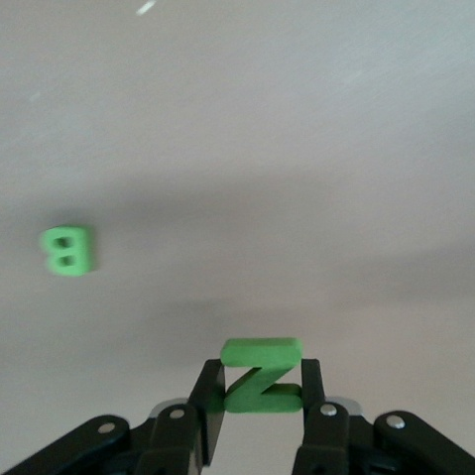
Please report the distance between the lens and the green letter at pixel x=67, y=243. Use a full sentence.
The camera sees the green letter at pixel x=67, y=243 at a depth of 9.2 in.
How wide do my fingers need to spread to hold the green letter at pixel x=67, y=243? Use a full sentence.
The green letter at pixel x=67, y=243 has a width of 1.0 in.
